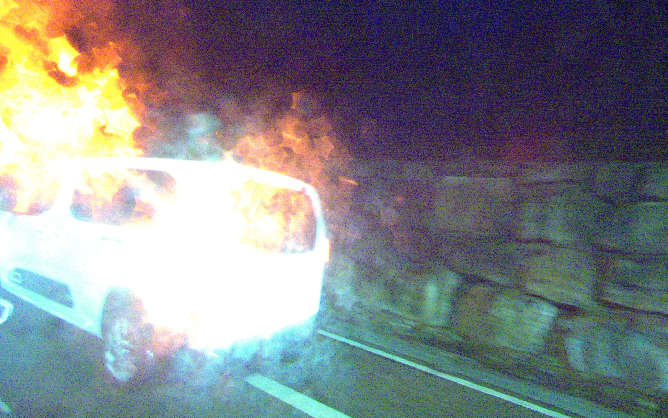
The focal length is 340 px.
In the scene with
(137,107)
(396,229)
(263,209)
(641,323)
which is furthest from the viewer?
(137,107)

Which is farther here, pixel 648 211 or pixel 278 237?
pixel 648 211

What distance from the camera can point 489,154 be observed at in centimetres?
824

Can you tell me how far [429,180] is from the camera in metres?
5.54

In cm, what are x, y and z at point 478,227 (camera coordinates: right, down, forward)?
(211, 13, 507)

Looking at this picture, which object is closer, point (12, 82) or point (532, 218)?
point (532, 218)

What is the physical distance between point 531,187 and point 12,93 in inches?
1048

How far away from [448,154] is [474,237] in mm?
4364

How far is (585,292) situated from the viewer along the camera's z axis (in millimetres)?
4233

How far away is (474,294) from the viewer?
486 centimetres

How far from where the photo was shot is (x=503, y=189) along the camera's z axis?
5032mm

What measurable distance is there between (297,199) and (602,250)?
3963mm

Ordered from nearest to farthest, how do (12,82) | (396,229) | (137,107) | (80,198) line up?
1. (80,198)
2. (396,229)
3. (137,107)
4. (12,82)

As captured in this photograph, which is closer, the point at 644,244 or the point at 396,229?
the point at 644,244

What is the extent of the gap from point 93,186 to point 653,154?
9448 mm

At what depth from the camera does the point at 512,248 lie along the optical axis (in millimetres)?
4736

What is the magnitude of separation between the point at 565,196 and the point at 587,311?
4.69 feet

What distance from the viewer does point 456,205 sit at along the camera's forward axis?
5.27m

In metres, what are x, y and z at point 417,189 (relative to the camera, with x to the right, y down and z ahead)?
(1.33, -0.45, 5.61)

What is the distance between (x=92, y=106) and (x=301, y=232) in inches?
814

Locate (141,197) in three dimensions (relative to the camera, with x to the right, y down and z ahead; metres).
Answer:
(-1.66, -0.17, 2.93)

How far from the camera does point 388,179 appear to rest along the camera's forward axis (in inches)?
233

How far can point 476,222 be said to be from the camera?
508cm
